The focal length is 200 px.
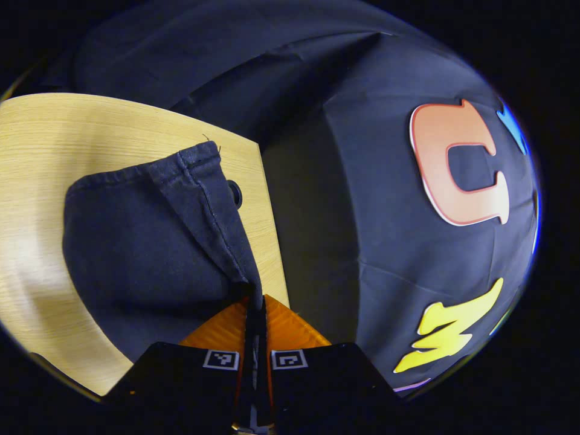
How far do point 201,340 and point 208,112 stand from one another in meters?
0.664

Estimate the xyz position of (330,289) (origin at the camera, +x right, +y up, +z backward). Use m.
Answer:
(0.102, -0.193, -0.431)

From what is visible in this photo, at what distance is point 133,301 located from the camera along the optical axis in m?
0.108

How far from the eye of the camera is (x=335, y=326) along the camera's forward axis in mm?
434

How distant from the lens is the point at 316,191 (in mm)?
425

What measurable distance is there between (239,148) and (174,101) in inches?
13.26

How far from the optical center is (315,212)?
1.412 ft

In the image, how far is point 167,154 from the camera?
0.649 feet

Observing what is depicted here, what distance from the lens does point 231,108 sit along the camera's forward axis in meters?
0.482

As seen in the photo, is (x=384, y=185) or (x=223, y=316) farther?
(x=384, y=185)

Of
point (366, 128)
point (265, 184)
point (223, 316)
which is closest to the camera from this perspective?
point (223, 316)

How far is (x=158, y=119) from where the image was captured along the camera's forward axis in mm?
185

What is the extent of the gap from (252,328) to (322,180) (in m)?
0.378

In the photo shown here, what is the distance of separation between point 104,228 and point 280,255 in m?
0.393

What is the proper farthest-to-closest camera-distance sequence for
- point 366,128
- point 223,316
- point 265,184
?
point 265,184
point 366,128
point 223,316

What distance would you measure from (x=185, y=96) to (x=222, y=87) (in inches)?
4.63

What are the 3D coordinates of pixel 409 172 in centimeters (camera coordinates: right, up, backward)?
(25.3, 10.5, -33.9)

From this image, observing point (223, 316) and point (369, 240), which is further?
point (369, 240)

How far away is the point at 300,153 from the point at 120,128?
14.53 inches

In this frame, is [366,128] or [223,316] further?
[366,128]

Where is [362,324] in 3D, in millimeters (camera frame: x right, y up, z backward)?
(196, -301, -398)

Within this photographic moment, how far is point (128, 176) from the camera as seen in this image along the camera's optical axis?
0.422 ft

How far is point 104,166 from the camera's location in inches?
4.60
